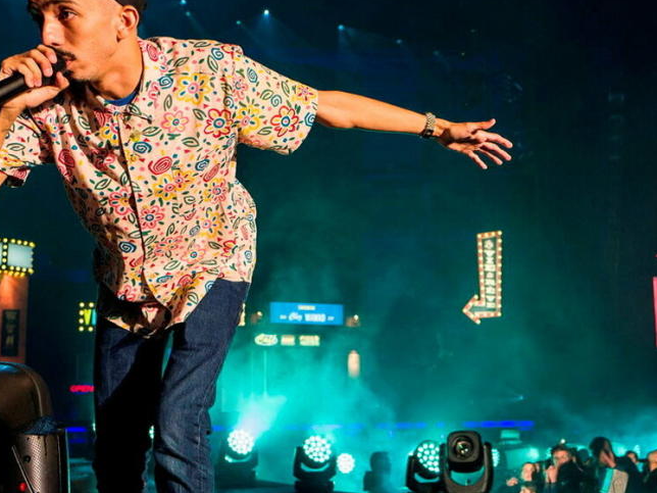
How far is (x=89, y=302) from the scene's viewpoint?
84.0 ft

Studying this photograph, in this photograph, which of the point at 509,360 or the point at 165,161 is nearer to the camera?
the point at 165,161

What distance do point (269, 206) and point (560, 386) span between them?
1063 cm

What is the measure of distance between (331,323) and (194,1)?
10.9 meters

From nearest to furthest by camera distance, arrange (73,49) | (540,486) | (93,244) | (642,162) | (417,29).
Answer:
1. (73,49)
2. (540,486)
3. (642,162)
4. (417,29)
5. (93,244)

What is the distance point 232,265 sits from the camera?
113 inches

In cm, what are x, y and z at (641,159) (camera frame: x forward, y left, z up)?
(1694, -643, 178)

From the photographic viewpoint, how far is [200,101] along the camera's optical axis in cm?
271

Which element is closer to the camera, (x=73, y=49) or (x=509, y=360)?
(x=73, y=49)

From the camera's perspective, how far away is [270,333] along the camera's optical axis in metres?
25.8

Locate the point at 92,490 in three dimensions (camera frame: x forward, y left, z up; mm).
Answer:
(9612, 2512, -2618)

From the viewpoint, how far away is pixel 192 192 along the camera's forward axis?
277 cm

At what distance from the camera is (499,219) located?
73.9 ft

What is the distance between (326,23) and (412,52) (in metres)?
2.49

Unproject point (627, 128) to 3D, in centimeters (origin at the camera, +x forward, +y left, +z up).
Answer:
(1700, -618, 244)

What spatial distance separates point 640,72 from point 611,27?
1.13 meters

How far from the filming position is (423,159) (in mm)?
26394

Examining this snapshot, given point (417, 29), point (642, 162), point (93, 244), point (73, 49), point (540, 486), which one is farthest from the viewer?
point (93, 244)

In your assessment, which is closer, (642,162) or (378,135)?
(642,162)

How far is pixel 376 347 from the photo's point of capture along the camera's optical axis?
2732cm

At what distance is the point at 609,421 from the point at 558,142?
6295 millimetres

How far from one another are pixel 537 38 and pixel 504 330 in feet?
25.8

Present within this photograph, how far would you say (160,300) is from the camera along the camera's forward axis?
2.78m
